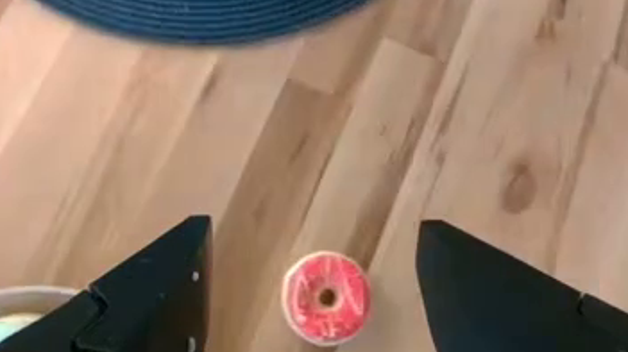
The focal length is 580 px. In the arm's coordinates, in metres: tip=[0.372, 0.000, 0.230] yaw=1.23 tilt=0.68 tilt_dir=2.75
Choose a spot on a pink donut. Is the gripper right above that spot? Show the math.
Pink donut: pixel (326, 299)
Where the gripper would land: (277, 315)
Error right in the image: about 0.027 m
Error up in the image: about 0.007 m
Image right, in the arm's axes = (cos(yaw), sin(yaw)) = (cos(1.23), sin(1.23)) = (0.334, 0.942)
Image up, in the arm's axes = (-sin(yaw), cos(yaw)) = (-0.942, 0.334)
Move = error right * image right + error up * image up = 0.027 * (0.334, 0.942) + 0.007 * (-0.942, 0.334) = (0.002, 0.028) m
Target = tip + move = (0.372, 0.000) + (0.002, 0.028) = (0.374, 0.028) m
Length of the move = sqrt(0.002^2 + 0.028^2) = 0.028 m
Lined up (within 0.02 m)? 0.028 >= 0.02, so no
